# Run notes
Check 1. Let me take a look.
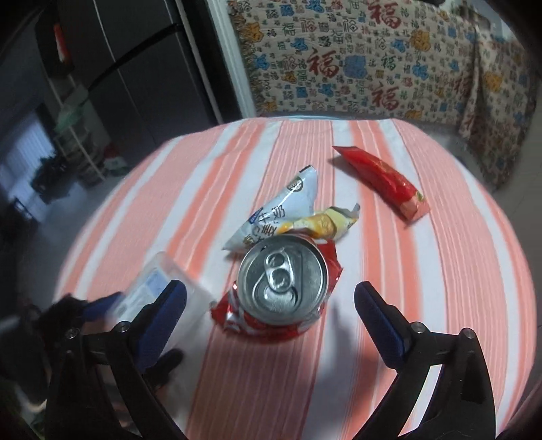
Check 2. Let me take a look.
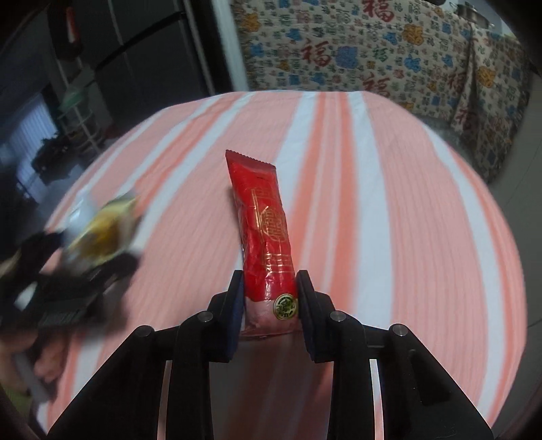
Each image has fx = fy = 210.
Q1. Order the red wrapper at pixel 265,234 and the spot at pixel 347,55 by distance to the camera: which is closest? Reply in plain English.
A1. It's the red wrapper at pixel 265,234.

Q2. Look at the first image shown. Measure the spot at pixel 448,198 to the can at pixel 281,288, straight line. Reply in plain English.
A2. Roughly 22.2 centimetres in a straight line.

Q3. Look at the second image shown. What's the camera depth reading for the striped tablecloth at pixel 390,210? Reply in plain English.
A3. 14.9 centimetres or so.

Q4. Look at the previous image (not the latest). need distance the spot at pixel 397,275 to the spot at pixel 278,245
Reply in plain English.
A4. Close to 10.1 centimetres.

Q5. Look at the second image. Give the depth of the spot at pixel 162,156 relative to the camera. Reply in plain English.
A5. The spot at pixel 162,156 sits about 22.5 centimetres away.

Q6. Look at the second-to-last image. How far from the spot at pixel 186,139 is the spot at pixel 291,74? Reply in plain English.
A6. Approximately 59.4 centimetres.

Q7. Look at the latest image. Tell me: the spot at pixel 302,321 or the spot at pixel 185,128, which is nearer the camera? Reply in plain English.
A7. That's the spot at pixel 302,321.

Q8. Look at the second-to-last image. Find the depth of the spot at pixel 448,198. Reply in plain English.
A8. 17.6 centimetres.

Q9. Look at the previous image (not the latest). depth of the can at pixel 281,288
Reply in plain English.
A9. Depth: 11.1 centimetres.

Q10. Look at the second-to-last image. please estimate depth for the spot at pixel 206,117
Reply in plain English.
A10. It's 85.6 centimetres away.

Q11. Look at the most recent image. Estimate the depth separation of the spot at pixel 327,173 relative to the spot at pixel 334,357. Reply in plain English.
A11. Roughly 12.0 centimetres farther from the camera.

